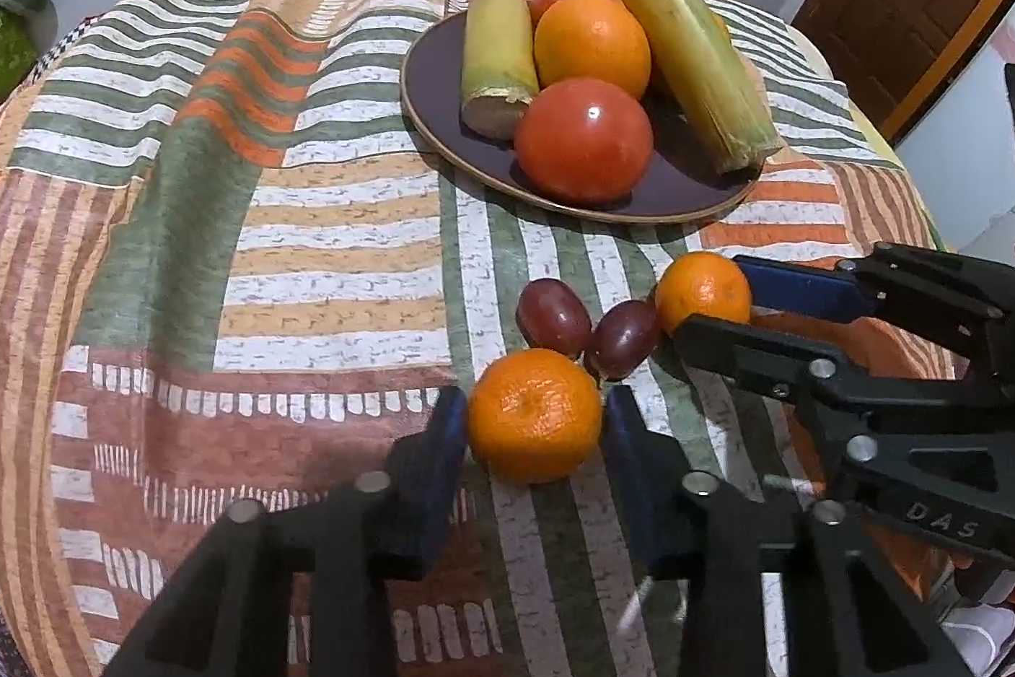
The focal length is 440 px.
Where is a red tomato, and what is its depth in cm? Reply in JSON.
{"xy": [583, 141], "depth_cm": 14.3}
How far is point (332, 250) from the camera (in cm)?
15.3
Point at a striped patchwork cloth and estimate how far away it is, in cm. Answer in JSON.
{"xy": [226, 278], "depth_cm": 13.5}
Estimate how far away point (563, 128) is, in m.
0.143
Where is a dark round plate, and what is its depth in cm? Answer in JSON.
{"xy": [675, 190], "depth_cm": 18.4}
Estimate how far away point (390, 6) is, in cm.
22.0
